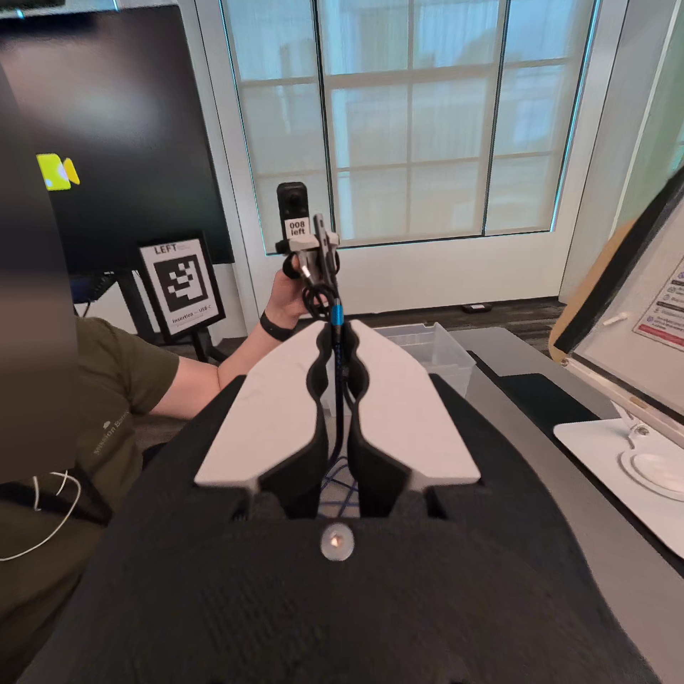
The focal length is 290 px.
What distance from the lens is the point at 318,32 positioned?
7.599 ft

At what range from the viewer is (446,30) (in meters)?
2.357

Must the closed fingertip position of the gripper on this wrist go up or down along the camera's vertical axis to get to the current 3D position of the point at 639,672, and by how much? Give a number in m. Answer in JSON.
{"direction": "down", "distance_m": 0.053}

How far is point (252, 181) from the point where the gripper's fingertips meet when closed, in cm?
301.6

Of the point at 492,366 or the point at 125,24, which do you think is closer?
the point at 492,366

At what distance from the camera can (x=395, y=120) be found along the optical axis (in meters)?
2.580

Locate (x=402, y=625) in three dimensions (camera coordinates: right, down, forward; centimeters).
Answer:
(0.9, 4.1, 4.1)

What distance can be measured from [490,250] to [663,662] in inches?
128.87

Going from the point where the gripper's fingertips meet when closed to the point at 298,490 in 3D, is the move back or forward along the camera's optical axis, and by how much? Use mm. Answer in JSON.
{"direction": "back", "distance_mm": 71}

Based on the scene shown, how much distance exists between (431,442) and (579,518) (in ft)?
1.456

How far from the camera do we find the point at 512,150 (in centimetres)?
271.8

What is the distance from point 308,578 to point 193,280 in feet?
3.420

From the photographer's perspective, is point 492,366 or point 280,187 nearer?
point 280,187

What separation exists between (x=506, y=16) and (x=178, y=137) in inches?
114.82

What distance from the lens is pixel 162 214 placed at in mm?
1371

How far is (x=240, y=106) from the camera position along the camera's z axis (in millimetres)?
2474

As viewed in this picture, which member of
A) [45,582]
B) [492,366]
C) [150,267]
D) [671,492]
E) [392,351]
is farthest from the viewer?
[150,267]

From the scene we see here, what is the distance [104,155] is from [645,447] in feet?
6.526

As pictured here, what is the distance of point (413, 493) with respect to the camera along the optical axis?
6.1 centimetres

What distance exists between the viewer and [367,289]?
3.077 metres

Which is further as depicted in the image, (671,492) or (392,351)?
(671,492)

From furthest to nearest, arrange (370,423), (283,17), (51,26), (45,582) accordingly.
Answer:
(283,17)
(51,26)
(45,582)
(370,423)

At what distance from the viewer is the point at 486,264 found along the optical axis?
120.13 inches

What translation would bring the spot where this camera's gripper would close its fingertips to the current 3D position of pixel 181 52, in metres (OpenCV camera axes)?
(-0.634, -1.143, 0.994)

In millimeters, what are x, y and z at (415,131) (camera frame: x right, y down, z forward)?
(669, -1920, 2624)

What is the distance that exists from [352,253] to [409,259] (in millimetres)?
593

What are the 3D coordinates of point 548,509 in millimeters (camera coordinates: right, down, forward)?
(42, 34, 58)
